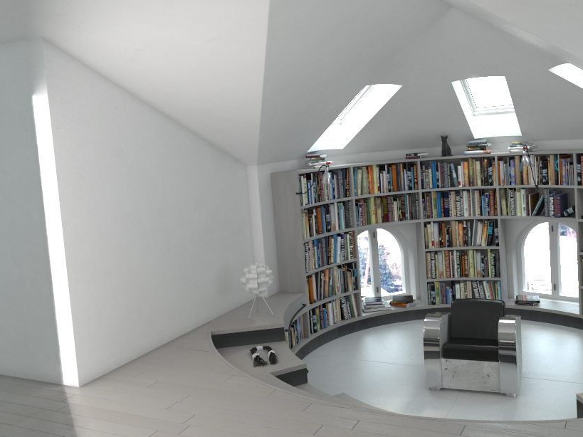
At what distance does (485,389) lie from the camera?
5.75 metres

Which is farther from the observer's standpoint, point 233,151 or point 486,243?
point 486,243

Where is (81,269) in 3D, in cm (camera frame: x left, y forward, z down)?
(160, 486, 39)

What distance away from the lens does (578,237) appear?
23.3ft

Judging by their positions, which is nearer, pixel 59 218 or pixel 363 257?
pixel 59 218

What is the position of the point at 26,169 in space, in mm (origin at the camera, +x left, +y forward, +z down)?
(1997, 4777, -375)

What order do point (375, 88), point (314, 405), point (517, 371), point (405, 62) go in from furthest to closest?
point (375, 88) → point (405, 62) → point (517, 371) → point (314, 405)

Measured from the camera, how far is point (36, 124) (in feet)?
15.3

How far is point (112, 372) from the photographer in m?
5.11

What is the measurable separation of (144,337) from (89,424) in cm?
134

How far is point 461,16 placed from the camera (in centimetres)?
593

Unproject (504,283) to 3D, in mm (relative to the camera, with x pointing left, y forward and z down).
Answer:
(-2661, 7899, 812)

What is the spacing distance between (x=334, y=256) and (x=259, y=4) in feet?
13.9

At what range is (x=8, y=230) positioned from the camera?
497 cm

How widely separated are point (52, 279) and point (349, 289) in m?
3.92

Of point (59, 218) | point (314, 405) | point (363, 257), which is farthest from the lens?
point (363, 257)

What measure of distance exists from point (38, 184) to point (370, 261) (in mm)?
11888

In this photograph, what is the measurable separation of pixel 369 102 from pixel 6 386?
15.4 ft

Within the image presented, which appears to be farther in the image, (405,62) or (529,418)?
(405,62)

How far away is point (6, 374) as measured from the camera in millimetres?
5238

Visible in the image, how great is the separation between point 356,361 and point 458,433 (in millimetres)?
3199

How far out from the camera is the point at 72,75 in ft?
15.6

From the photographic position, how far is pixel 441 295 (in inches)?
319
